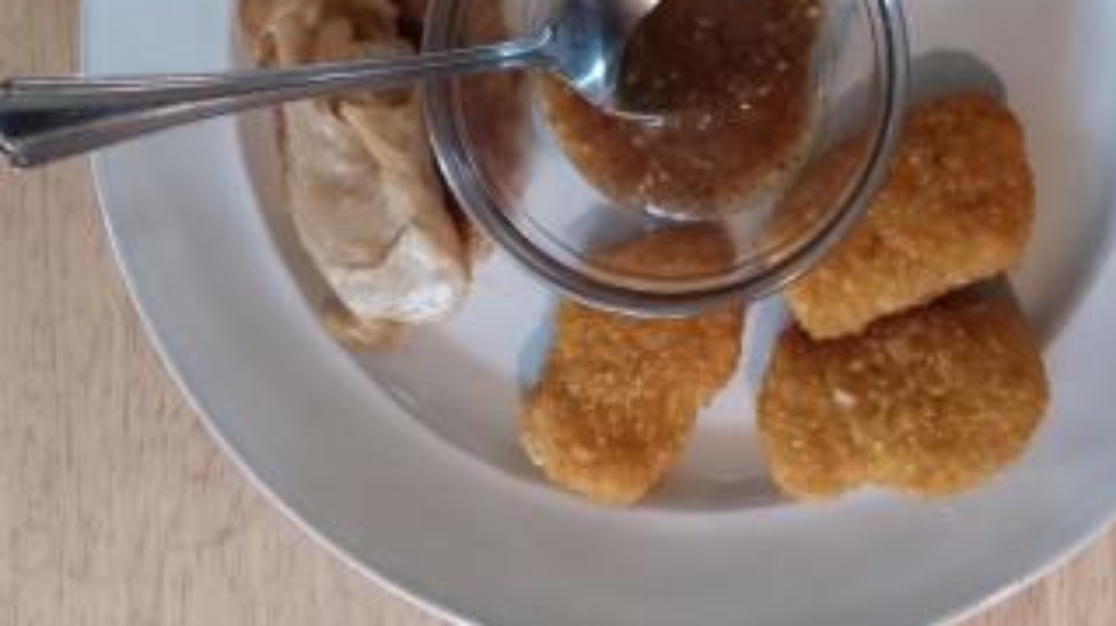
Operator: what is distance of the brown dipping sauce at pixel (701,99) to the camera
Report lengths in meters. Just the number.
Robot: 0.482
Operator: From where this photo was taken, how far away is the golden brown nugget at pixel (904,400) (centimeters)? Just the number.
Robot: 48.7
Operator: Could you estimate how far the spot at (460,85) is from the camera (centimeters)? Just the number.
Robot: 47.6
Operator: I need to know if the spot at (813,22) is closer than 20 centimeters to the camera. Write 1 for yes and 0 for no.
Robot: 0
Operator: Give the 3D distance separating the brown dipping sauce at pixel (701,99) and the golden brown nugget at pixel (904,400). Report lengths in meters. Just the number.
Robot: 0.073
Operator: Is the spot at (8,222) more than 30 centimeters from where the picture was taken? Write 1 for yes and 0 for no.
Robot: 1
